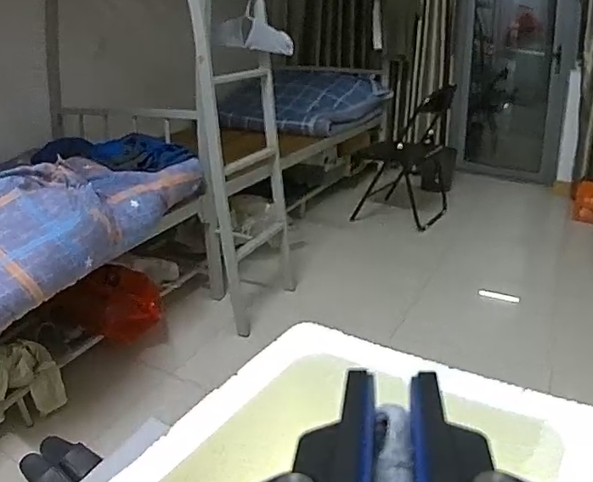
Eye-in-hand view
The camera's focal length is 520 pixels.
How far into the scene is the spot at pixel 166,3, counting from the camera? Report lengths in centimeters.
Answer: around 272.2cm
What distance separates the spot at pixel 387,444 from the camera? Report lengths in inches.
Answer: around 4.2in
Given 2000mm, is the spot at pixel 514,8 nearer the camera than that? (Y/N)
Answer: N
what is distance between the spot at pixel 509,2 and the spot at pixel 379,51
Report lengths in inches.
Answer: around 40.1in
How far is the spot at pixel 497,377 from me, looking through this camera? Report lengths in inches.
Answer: around 62.7in
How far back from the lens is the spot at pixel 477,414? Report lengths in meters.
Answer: around 0.225m
